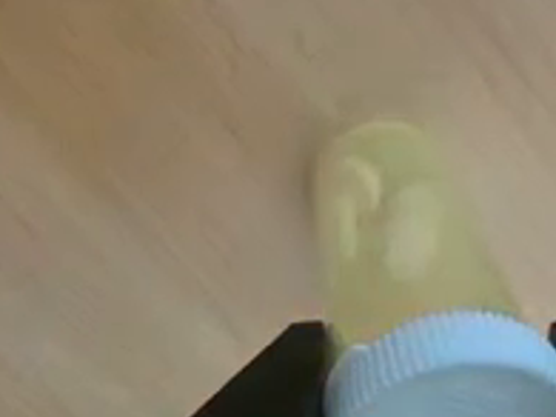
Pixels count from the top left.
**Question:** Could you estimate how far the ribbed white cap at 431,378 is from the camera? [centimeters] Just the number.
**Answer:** 8.3

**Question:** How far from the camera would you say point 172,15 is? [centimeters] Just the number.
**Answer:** 13.1

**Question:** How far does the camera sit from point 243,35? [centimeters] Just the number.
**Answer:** 13.3

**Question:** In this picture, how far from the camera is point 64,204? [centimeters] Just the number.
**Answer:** 14.0

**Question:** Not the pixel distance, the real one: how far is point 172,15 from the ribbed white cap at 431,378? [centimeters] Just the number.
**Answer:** 6.9

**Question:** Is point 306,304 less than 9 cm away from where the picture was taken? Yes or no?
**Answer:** no

